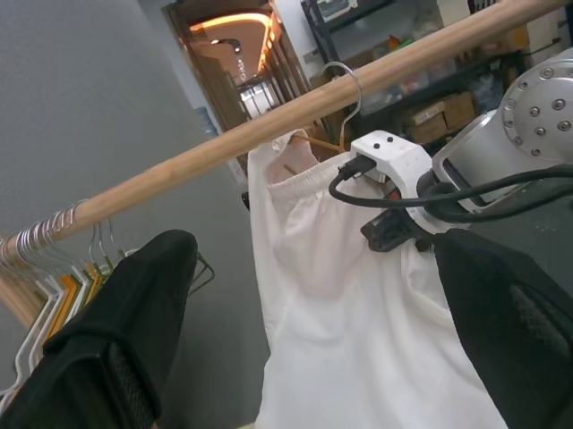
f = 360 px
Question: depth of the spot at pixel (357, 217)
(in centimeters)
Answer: 34.9 cm

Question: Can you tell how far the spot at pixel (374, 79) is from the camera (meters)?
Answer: 0.247 m

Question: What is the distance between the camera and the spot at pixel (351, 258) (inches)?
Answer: 14.5 in

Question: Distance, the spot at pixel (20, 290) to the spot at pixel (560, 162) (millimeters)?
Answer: 439 mm

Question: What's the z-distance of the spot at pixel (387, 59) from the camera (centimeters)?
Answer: 25.0 cm

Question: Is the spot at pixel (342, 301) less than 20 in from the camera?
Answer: yes

